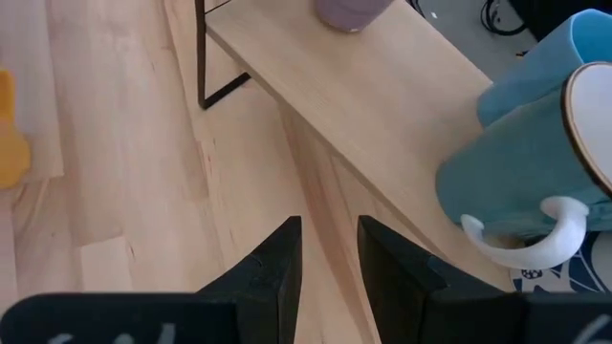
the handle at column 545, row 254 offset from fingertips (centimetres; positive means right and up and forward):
(12.8, -4.9, 5.2)
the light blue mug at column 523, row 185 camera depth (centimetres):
19.2
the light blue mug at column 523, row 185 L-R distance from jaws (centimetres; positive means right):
12.7
